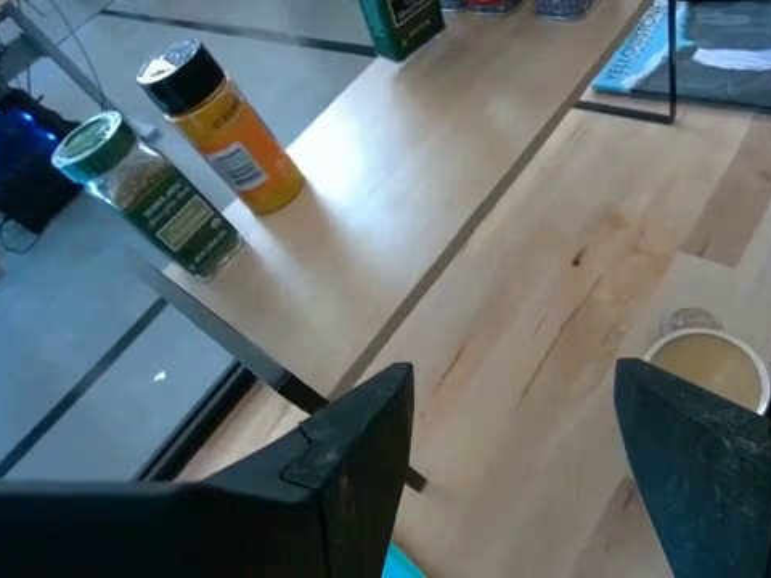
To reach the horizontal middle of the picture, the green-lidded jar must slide right.
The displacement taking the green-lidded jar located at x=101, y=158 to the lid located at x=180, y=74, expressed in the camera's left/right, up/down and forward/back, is 3.4cm to the right, 5.3cm up and 1.7cm forward.
